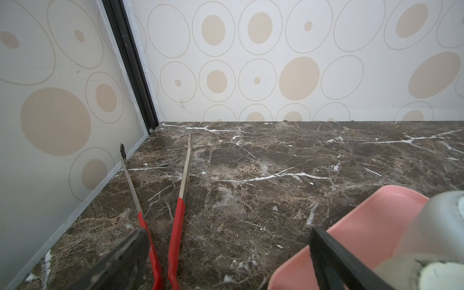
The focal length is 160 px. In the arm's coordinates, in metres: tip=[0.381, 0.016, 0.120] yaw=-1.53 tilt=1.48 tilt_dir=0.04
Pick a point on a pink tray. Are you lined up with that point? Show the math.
Pink tray: pixel (369, 231)
Spot straight below the gripper: below the picture
Gap right in the picture ~ 0.177 m
Gap up in the picture ~ 0.065 m
Picture right, in the arm's axes = (cos(yaw), sin(yaw)) = (cos(-1.53), sin(-1.53)) = (0.041, -0.999)
Picture up, in the arm's axes = (-sin(yaw), cos(yaw)) = (0.999, 0.041)
Move = gap right * picture right + gap up * picture up = 0.177 * (0.041, -0.999) + 0.065 * (0.999, 0.041) = (0.072, -0.174) m
Goal = tip + move = (0.381, 0.016) + (0.072, -0.174) = (0.453, -0.158) m
Length of the move = sqrt(0.072**2 + (-0.174)**2) = 0.188 m
Lined up (within 0.02 m)? 0.188 >= 0.02, so no
